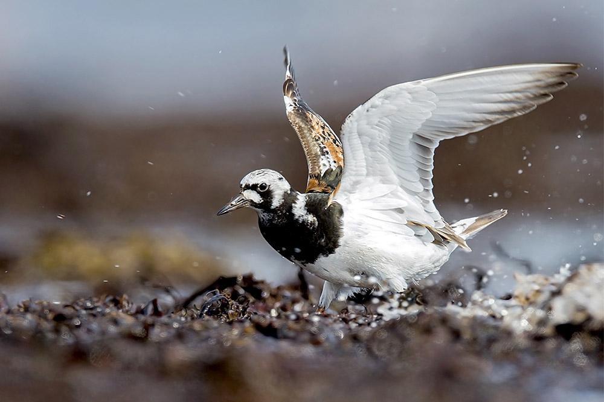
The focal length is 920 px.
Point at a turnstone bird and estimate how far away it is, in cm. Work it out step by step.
Pixel: (384, 175)
Opposite edges: (281, 253), (574, 63)
Span in the image = √((574 - 281)² + (253 - 63)²) = 349 px
True span ≈ 24.0 cm
Depth = focal length · true span / span in the image = 920 · 24.0 / 349 = 63.3 cm
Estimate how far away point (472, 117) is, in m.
0.589
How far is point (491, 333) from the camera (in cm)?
46.4
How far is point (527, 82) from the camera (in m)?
0.570
